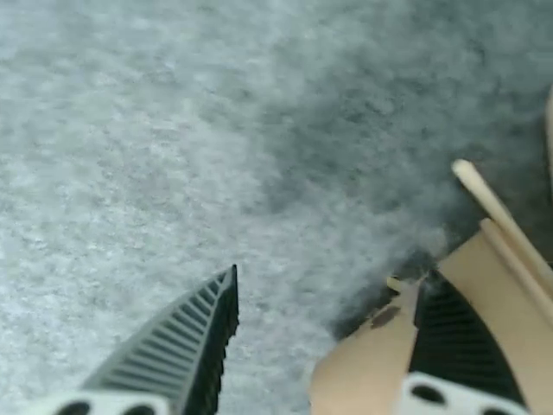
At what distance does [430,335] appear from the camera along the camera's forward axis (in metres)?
0.092

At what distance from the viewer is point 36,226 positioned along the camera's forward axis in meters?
0.148

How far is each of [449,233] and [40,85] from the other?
0.150 m

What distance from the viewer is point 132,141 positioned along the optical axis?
0.135m

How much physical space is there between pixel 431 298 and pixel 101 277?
12.2 centimetres

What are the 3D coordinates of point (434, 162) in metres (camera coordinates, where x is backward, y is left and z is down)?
(-0.136, -0.057, -0.014)

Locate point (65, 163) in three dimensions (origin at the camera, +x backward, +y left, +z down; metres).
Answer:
(-0.138, 0.071, -0.014)

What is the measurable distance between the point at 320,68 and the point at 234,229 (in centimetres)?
6.5

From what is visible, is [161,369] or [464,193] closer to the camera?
[161,369]

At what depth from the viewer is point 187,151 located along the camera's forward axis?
0.446 feet

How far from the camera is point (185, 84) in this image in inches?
4.98

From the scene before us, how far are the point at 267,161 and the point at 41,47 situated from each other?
79 millimetres

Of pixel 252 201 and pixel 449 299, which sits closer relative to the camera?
pixel 449 299

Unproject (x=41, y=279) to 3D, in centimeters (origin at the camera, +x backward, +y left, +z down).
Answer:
(-15.9, 9.1, 3.1)

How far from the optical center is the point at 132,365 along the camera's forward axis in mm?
83

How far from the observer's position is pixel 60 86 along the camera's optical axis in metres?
0.127

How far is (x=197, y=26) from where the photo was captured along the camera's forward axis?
0.120 meters

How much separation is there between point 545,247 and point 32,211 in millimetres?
191

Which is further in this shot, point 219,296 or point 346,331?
point 346,331

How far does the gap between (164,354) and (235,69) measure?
86 mm

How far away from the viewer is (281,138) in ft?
0.439
